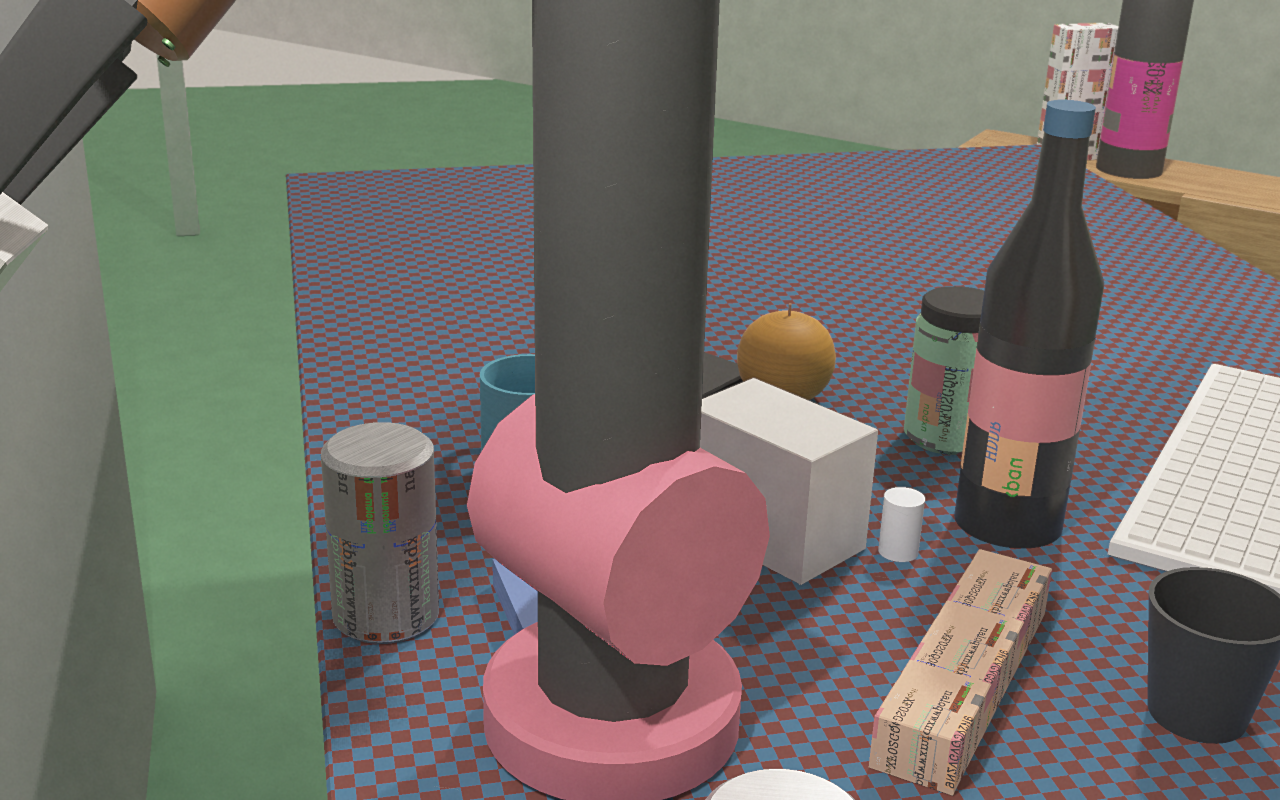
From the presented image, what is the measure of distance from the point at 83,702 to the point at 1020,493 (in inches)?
36.37

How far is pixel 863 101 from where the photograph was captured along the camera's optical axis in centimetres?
465.0

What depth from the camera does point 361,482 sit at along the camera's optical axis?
2.825 feet

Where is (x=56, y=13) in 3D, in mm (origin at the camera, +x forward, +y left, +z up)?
(476, 185, 123)

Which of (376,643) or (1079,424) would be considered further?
(1079,424)

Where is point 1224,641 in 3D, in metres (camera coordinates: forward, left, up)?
(0.807, -0.315, -0.130)

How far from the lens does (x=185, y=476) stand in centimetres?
261.4

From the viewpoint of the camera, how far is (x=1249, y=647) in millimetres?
806

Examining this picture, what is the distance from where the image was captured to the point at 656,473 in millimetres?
727

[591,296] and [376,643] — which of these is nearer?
[591,296]

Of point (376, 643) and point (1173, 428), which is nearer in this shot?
point (376, 643)

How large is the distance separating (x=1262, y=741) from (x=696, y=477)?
1.252 feet

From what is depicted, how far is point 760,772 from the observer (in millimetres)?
760

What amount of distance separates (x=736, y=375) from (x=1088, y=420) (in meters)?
0.291

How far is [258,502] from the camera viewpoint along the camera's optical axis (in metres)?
2.538

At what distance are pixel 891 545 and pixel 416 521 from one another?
1.082 ft

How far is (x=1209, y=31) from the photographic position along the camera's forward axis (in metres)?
4.057
